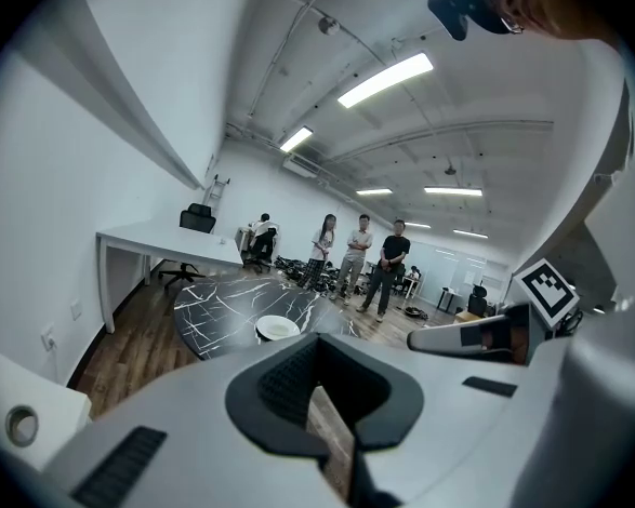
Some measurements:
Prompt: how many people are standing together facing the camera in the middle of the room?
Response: Three people are standing there.

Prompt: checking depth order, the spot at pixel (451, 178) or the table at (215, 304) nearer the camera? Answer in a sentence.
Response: Of the spot at pixel (451, 178) and the table at (215, 304), the one in front from the camera's view is the table at (215, 304).

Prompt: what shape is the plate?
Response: The plate is round.

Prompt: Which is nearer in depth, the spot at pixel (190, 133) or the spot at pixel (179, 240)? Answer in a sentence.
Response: When the spot at pixel (190, 133) and the spot at pixel (179, 240) are compared by distance to the camera, the closer is the spot at pixel (179, 240).

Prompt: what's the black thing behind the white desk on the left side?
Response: an office chair

